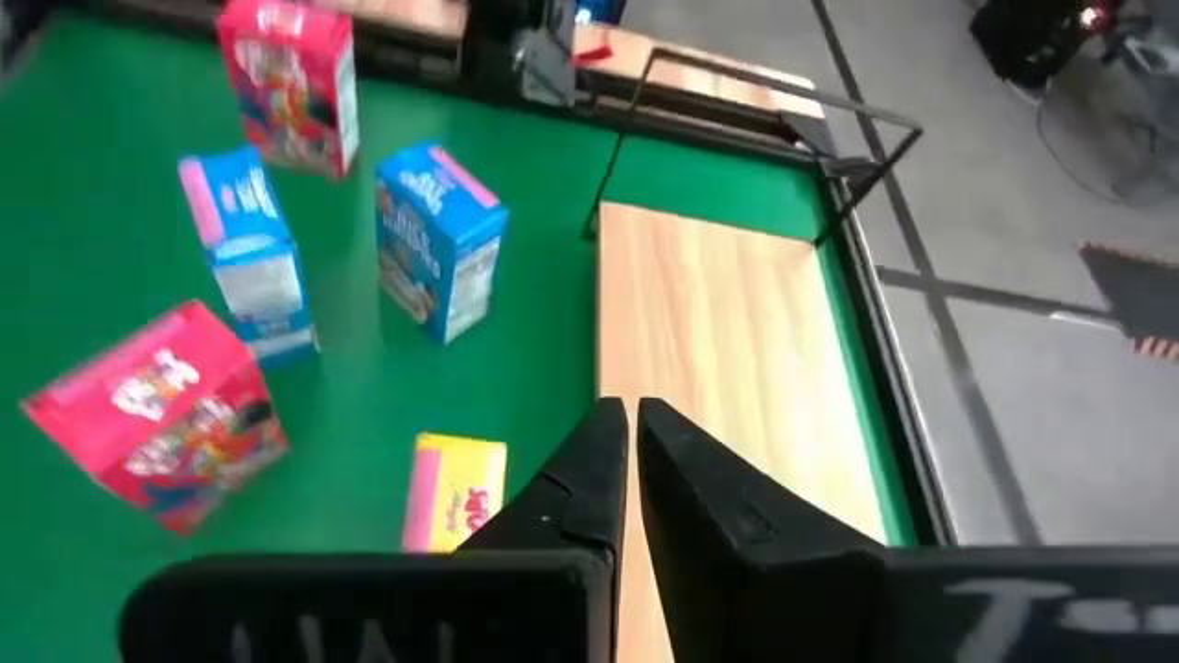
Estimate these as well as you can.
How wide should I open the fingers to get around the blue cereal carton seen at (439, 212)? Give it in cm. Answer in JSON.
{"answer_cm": 10.4}
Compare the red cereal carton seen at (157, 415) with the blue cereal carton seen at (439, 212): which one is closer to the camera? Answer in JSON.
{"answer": "red cereal carton"}
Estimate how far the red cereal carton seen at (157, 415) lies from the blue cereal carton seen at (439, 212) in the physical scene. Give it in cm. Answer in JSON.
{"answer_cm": 16.6}
